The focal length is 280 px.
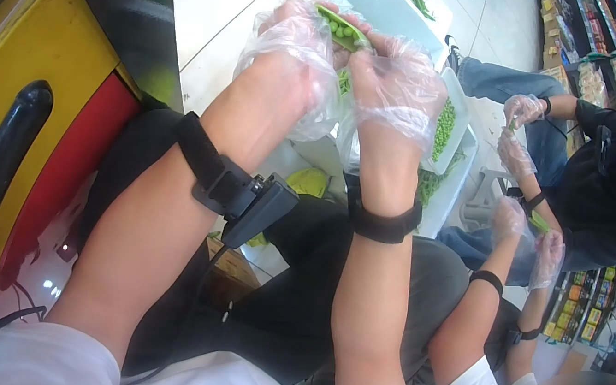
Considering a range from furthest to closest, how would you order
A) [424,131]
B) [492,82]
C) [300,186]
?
[492,82], [300,186], [424,131]

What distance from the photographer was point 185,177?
175mm

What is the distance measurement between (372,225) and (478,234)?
0.761m

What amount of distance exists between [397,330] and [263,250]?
0.603 m

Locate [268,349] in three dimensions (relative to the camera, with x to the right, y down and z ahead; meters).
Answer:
(-0.046, 0.212, 0.335)

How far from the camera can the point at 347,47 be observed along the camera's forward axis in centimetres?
23.5

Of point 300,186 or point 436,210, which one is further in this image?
point 436,210

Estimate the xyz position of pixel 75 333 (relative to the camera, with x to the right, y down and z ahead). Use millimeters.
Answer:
(-147, 96, 121)

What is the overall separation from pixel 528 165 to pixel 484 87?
442 millimetres

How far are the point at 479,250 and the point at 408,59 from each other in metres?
0.749

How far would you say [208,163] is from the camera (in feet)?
0.583

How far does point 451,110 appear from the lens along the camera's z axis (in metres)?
0.837

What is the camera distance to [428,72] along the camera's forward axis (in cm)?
18.0

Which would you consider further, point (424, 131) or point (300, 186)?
point (300, 186)

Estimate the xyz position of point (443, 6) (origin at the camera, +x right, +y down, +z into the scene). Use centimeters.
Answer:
(66.9, -83.6, 99.1)

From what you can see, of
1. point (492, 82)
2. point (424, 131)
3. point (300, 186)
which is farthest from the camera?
point (492, 82)

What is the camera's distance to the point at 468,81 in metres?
0.889

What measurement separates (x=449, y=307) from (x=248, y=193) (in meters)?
0.351

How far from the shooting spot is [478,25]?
114.0cm

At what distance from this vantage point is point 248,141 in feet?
0.607

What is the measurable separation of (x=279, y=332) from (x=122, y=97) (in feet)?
1.097

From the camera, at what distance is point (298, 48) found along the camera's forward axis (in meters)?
0.151
